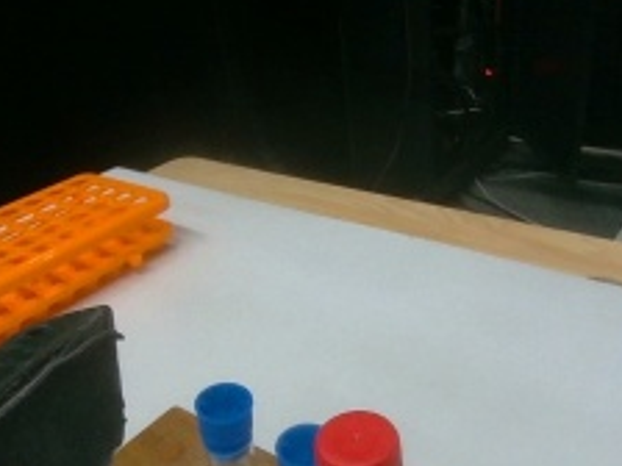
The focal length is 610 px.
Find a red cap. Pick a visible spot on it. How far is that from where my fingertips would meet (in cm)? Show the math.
Where the fingertips would meet: at (399, 331), depth ~ 11.2 cm
Red cap: at (359, 442), depth ~ 14.3 cm
Forward = object depth - fingertip depth = 14.3 - 11.2 = 3.1 cm
Right of the fingertips ~ -0.7 cm
Down from the fingertips ~ 2.8 cm
Straight-line distance = sqrt(forward**2 + right**2 + down**2) = sqrt(3.1**2 + (-0.7)**2 + 2.8**2) = 4.2 cm
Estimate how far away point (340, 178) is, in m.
1.867
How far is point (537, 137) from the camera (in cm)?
193.8
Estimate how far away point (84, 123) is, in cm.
129.7
